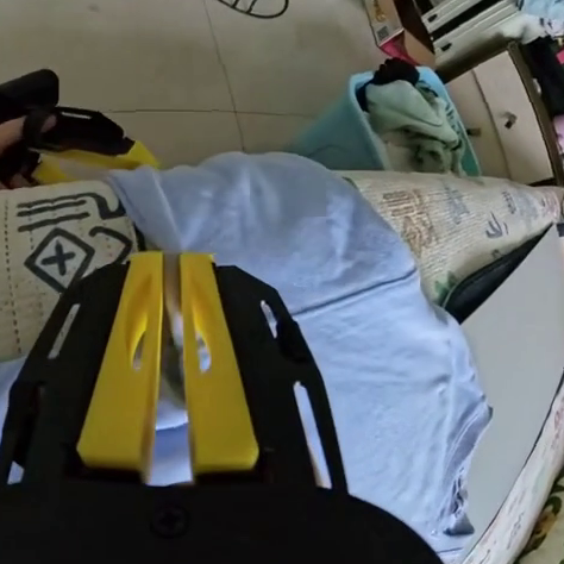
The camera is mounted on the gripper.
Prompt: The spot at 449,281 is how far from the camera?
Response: ~0.327 m

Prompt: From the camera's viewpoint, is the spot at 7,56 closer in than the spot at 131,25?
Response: yes

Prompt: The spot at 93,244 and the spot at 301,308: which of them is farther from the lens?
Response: the spot at 301,308

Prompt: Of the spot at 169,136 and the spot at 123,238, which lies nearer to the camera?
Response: the spot at 123,238

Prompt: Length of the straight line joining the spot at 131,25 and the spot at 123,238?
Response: ~0.799 m

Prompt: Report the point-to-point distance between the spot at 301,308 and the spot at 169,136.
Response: ~0.630 m

